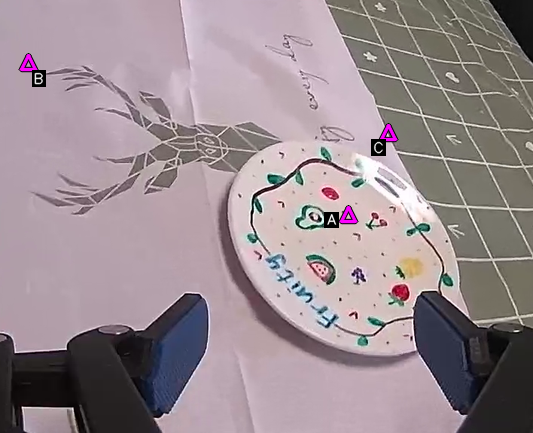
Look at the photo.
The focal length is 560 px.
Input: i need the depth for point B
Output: ~32.2 cm
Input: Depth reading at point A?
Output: ~34.1 cm
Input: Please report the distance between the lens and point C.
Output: ~42.1 cm
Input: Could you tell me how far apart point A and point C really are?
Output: ~11.1 cm
